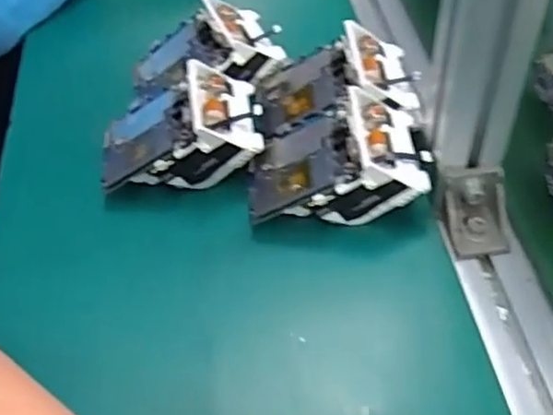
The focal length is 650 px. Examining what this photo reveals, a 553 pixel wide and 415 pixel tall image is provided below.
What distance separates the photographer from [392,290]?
1.289ft

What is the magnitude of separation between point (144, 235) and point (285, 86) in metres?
0.154

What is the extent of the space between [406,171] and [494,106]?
0.066 metres

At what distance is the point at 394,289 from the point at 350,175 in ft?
0.242

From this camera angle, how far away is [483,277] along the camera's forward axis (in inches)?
16.06

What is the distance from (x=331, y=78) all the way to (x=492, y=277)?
0.573 ft

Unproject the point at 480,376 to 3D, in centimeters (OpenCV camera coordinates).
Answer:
(11.3, 9.3, 35.7)

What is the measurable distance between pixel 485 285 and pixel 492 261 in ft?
0.052

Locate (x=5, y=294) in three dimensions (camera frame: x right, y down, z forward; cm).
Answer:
(-18.4, 5.9, 44.2)

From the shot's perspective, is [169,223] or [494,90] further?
[169,223]

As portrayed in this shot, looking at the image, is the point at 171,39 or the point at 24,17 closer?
the point at 171,39

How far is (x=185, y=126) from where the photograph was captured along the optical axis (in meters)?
0.431

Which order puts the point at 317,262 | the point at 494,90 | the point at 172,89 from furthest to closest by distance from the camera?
the point at 172,89
the point at 317,262
the point at 494,90

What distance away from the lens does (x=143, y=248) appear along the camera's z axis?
0.451m

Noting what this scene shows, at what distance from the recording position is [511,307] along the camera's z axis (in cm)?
39.7

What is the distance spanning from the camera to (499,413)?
13.56 inches

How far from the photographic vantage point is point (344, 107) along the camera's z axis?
433mm

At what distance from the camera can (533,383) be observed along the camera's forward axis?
370 mm

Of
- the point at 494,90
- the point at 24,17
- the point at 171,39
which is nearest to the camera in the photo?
the point at 494,90

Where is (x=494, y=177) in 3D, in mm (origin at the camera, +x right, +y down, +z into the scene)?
(135, -19, 399)

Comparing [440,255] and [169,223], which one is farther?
[169,223]

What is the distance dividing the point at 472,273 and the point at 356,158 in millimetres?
104

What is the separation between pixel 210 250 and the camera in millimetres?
434
